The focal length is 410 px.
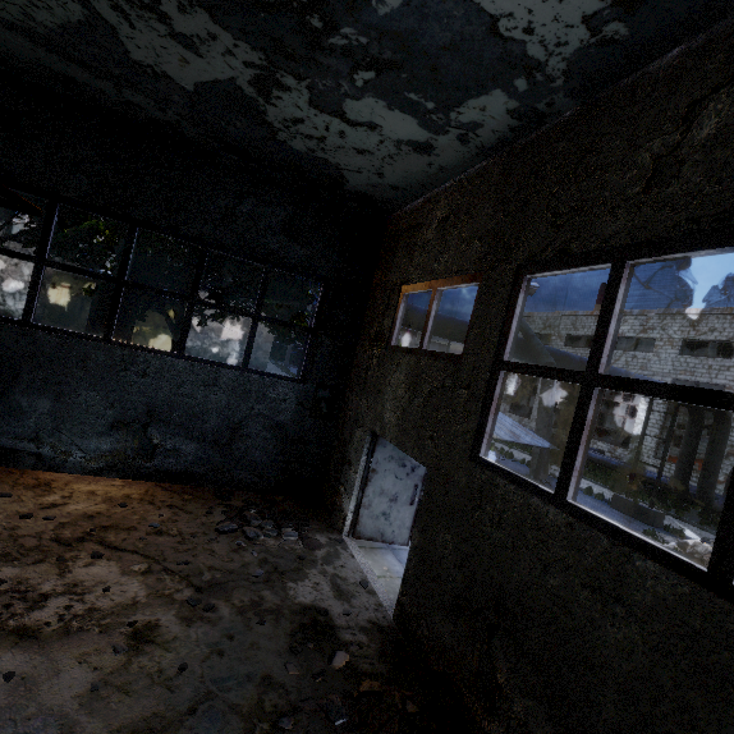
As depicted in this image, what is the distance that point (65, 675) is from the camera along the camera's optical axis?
3.84 meters

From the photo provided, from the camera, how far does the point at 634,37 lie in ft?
12.0

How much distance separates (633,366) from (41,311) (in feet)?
129

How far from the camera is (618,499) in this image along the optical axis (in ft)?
55.2

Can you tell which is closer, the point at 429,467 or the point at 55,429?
the point at 429,467

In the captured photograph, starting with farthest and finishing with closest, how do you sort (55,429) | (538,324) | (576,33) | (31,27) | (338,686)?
(538,324), (55,429), (31,27), (338,686), (576,33)

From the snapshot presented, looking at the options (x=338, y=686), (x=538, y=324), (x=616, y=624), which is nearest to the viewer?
(x=616, y=624)

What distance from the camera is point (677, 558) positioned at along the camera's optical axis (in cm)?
287

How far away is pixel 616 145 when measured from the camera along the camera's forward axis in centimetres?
403

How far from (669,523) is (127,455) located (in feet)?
64.5

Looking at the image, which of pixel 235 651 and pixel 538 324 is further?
pixel 538 324

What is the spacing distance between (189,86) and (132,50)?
0.79m

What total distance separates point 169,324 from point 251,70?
10351 mm

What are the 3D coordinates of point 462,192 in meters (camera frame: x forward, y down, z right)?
(6.67, -2.86, 1.56)

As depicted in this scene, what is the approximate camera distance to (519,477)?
433 centimetres

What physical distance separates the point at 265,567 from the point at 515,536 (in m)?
4.07

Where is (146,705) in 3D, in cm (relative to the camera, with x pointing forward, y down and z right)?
(375, 307, -201)

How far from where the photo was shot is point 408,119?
5.68 metres

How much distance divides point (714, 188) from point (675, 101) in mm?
1053

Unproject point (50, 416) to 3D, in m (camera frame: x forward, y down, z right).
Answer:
(7.71, 0.92, -5.96)

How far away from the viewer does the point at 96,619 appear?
4.58 m

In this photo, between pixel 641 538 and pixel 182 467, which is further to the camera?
pixel 182 467

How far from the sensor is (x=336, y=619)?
5.58 metres
